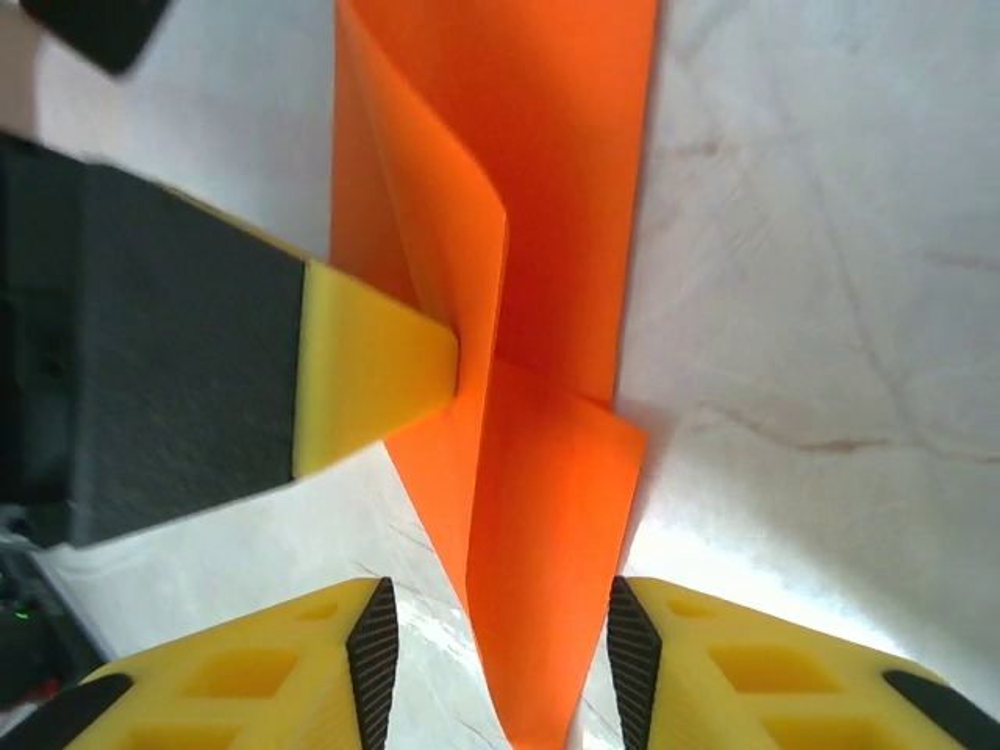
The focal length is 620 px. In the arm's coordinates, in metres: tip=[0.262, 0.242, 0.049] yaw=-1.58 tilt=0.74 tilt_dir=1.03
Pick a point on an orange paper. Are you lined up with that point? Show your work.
Orange paper: at (488, 133)
Spot straight below the gripper: (624, 531)
Error right in the picture ≈ -0.032 m
Error up in the picture ≈ 0.083 m
Picture right, in the arm's axes = (cos(yaw), sin(yaw)) = (cos(-1.58), sin(-1.58)) = (-0.009, -1.000)
Picture up, in the arm's axes = (-sin(yaw), cos(yaw)) = (1.000, -0.009)
Move = error right * picture right + error up * picture up = -0.032 * (-0.009, -1.000) + 0.083 * (1.000, -0.009) = (0.083, 0.031) m
Target = tip + move = (0.262, 0.242) + (0.083, 0.031) = (0.345, 0.273) m
Distance to move = sqrt(0.083^2 + 0.031^2) = 0.089 m
Lined up (within 0.02 m)? 0.089 >= 0.02, so no
